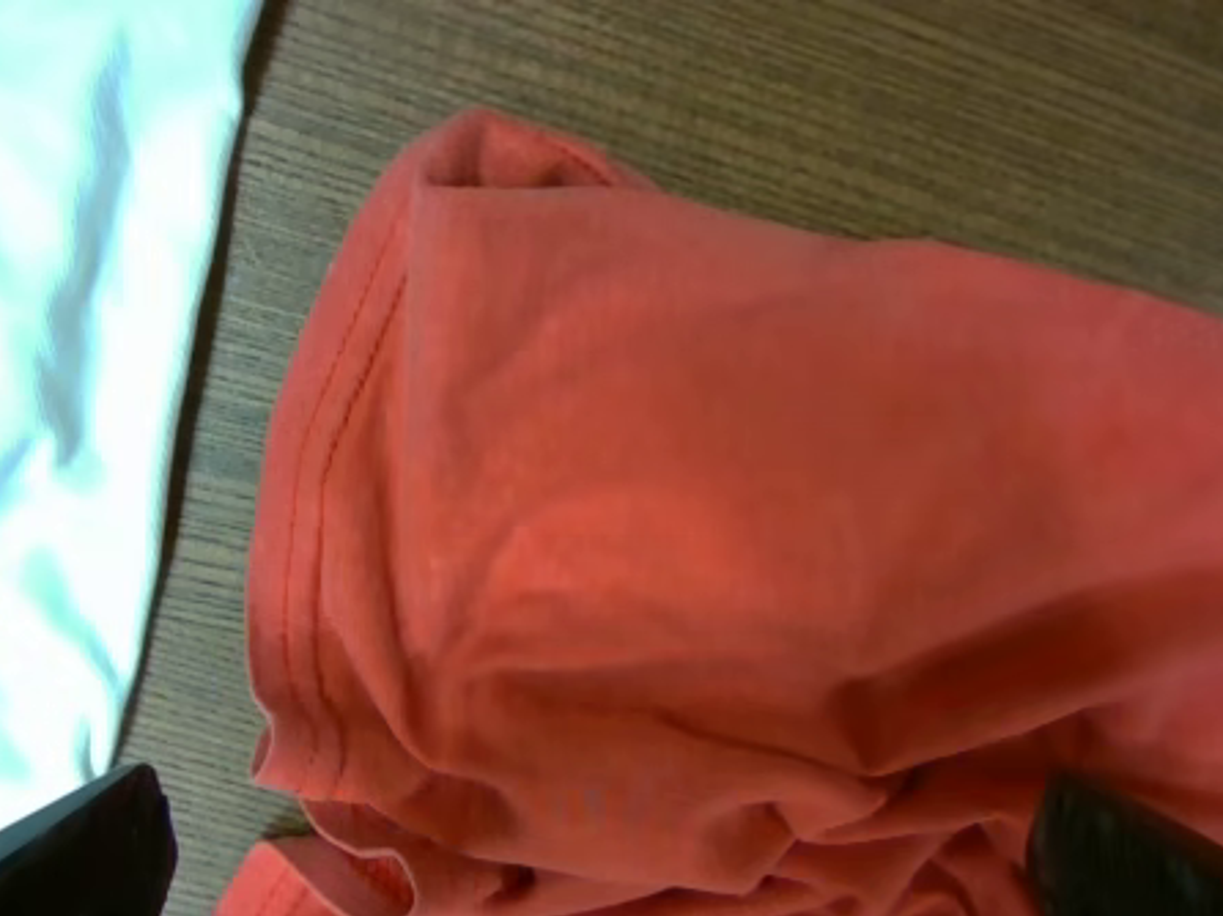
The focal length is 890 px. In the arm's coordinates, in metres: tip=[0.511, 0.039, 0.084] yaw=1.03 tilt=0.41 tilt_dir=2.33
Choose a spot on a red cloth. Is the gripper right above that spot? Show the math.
Red cloth: at (791, 533)
Spot straight below the gripper: (550, 629)
Error right in the picture: about 0.051 m
Error up in the picture: about 0.020 m
Picture right, in the arm's axes = (cos(yaw), sin(yaw)) = (cos(1.03), sin(1.03)) = (0.515, 0.857)
Picture up, in the arm's axes = (-sin(yaw), cos(yaw)) = (-0.857, 0.515)
Move = error right * picture right + error up * picture up = 0.051 * (0.515, 0.857) + 0.020 * (-0.857, 0.515) = (0.009, 0.054) m
New position = tip + move = (0.511, 0.039) + (0.009, 0.054) = (0.520, 0.093) m
Distance to move = sqrt(0.009^2 + 0.054^2) = 0.055 m
Lined up (within 0.02 m)? 0.055 >= 0.02, so no
